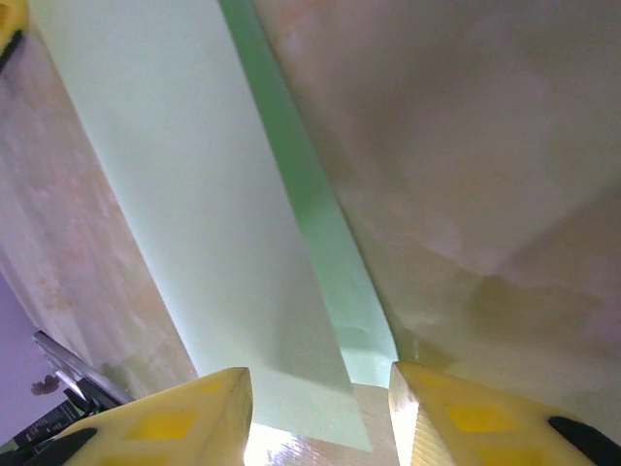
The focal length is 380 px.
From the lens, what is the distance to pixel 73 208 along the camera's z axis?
20.8cm

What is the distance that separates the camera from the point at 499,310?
75 mm

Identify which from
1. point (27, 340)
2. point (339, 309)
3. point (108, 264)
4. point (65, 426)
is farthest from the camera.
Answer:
point (27, 340)

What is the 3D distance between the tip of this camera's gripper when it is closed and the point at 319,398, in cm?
4.6

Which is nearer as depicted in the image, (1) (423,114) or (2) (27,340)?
(1) (423,114)

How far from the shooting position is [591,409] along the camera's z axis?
72 millimetres

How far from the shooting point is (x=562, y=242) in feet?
0.203

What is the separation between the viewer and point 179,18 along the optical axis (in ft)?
0.306

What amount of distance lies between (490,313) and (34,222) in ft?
1.038

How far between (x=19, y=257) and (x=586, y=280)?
46.7 cm

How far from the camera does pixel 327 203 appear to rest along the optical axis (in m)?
0.090

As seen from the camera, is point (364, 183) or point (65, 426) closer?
point (364, 183)

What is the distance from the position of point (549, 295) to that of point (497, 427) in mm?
25

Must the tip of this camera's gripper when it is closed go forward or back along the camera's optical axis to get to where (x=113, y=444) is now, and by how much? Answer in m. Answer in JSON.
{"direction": "back", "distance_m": 0.033}

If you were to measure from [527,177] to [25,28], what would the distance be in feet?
0.607

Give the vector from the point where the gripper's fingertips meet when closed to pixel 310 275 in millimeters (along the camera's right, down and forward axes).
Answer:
(-3, -25, 13)

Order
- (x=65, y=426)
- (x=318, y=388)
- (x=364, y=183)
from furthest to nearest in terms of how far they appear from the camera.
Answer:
(x=65, y=426) > (x=318, y=388) > (x=364, y=183)

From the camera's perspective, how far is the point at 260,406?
0.168 metres

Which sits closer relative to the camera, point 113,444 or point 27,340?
point 113,444

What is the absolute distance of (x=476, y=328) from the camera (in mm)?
80

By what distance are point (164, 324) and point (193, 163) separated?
11.6cm

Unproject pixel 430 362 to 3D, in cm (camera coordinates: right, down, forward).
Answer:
(2.9, 3.2, 9.2)

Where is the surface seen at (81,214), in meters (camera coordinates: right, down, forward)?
(-0.126, -0.011, 0.204)

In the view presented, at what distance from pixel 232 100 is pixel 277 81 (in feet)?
0.054

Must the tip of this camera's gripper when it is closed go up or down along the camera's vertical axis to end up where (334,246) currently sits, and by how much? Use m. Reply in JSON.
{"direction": "up", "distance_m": 0.033}

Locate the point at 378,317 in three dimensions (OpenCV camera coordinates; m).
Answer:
(0.017, 0.021, 0.096)

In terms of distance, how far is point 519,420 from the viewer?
0.063 meters
